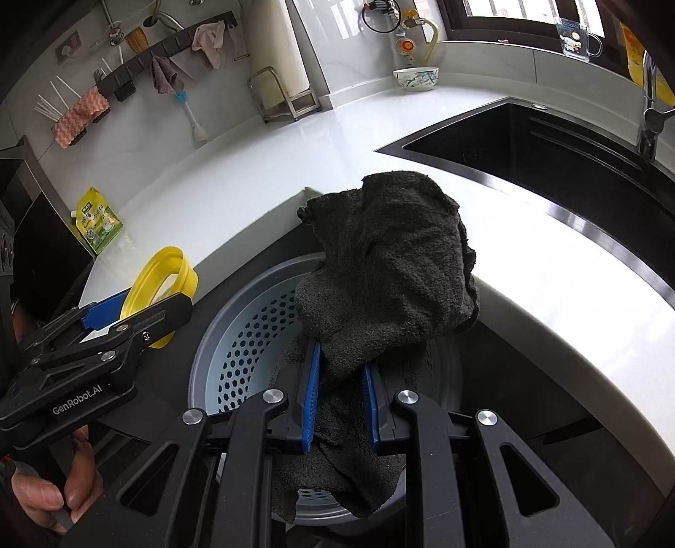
Find the distance between the black terry cloth at <388, 269> and the camera. Measure in inches. Round it. Reply in plain English.
Around 4 inches.
How far from the camera would you say the point at <411, 256> is? Measure in inches. Round it. Reply in plain English.
The camera is 4 inches from the point at <411, 256>.
Which one is farther, camera-wise: the point at <174, 209> or the point at <304, 433>? Reply in plain English.
The point at <174, 209> is further.
